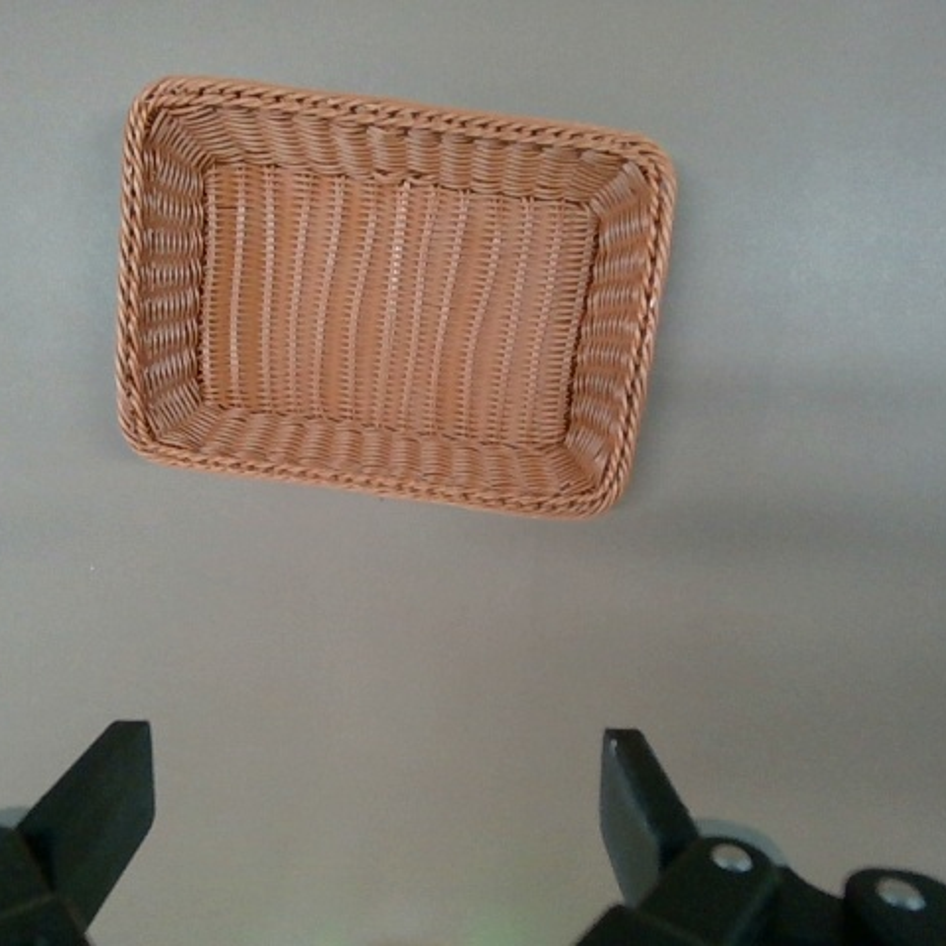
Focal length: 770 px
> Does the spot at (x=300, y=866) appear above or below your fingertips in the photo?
Below.
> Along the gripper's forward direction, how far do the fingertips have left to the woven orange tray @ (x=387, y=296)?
395 mm.
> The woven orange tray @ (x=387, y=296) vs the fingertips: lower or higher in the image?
Higher.
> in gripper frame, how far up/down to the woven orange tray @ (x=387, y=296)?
Up: 160 mm.
